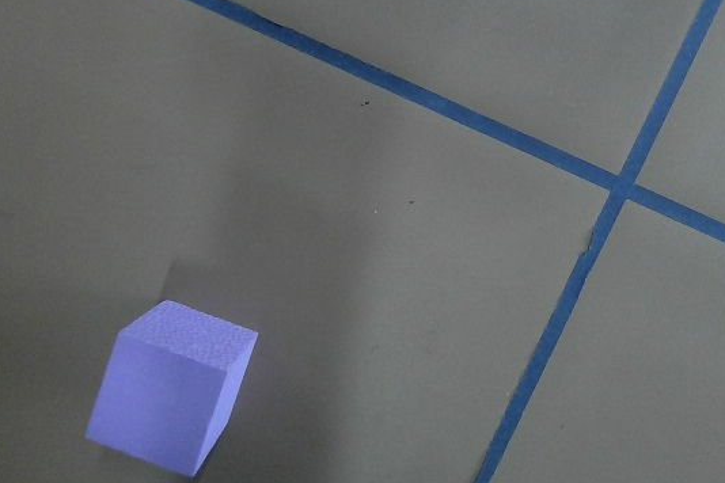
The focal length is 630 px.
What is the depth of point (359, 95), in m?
0.371
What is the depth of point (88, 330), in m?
0.381
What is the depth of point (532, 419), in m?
0.379
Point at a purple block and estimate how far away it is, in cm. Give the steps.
Location: (177, 368)
Endpoints: (144, 459), (196, 311)
Size in pixels = sqrt((196 - 144)^2 + (459 - 311)^2) = 157 px
Actual size: about 8.2 cm
Distance = focal length * actual size / size in pixels = 630 * 8.2 / 157 = 32.9 cm
